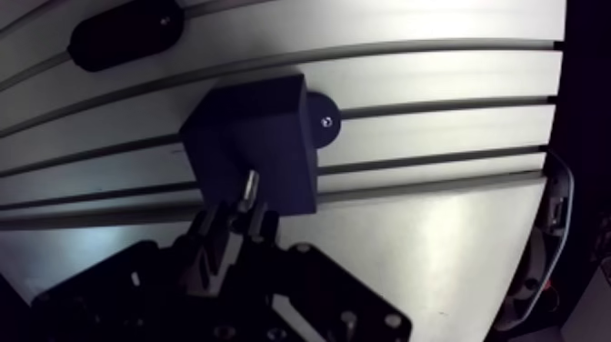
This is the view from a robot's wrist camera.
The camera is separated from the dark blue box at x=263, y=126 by 19.8 centimeters.
